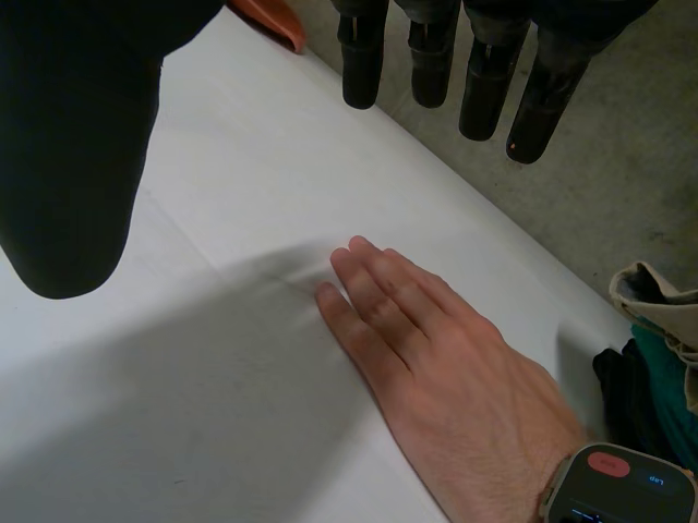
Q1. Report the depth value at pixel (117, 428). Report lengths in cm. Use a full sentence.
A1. The camera is separated from pixel (117, 428) by 12.7 cm.

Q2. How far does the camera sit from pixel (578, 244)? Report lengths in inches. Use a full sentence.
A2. From where the picture was taken, pixel (578, 244) is about 24.1 in away.

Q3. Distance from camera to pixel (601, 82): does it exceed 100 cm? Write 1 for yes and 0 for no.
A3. 0

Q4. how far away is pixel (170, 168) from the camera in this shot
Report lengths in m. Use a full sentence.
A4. Looking through the camera, pixel (170, 168) is about 0.242 m away.

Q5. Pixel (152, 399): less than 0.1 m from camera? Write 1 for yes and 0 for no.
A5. 0

